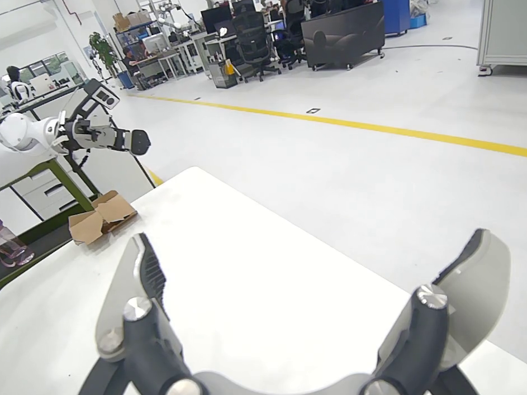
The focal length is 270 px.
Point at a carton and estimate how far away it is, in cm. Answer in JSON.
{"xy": [112, 210], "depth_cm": 61.7}
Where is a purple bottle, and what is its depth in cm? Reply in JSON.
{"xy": [12, 251], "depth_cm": 84.9}
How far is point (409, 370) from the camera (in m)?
0.061
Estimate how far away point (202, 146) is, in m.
2.360
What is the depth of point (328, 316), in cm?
35.2
